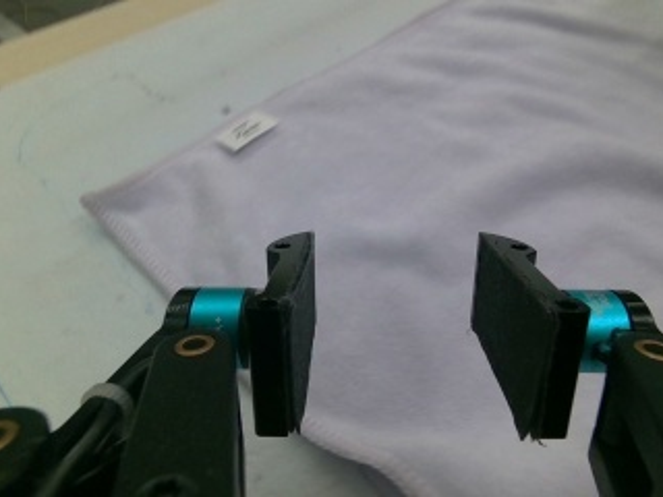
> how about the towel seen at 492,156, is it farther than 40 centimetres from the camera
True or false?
False.
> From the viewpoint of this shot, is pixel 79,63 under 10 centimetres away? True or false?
False.
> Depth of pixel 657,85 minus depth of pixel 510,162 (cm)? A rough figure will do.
5 centimetres.
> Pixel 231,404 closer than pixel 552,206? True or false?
True.
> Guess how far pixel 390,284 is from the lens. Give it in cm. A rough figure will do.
18 centimetres.
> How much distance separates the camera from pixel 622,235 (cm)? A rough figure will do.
20 centimetres.
